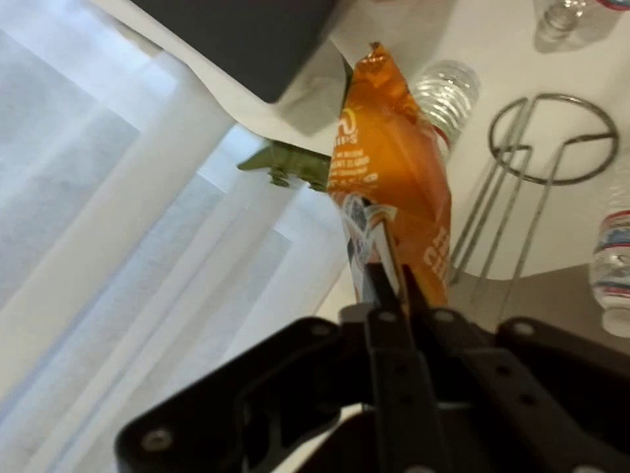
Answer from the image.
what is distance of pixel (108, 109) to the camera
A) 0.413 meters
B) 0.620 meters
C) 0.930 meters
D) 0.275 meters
B) 0.620 meters
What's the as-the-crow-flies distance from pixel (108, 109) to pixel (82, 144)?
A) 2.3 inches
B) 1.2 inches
A) 2.3 inches
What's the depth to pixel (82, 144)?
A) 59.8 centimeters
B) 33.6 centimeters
A) 59.8 centimeters
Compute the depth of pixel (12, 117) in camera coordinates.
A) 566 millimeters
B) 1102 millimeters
A) 566 millimeters
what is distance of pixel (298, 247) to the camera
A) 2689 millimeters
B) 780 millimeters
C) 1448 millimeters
B) 780 millimeters
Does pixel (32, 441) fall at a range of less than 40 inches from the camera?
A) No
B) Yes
B) Yes
